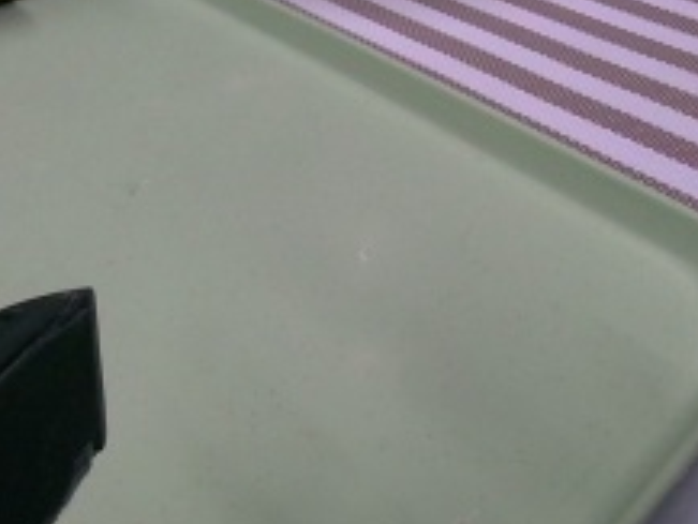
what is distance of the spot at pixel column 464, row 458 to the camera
0.148m
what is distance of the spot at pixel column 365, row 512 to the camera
0.143m
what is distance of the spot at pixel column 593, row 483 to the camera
0.142m
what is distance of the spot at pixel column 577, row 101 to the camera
0.233m
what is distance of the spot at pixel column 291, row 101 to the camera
0.243m
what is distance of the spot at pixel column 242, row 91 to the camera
0.250m
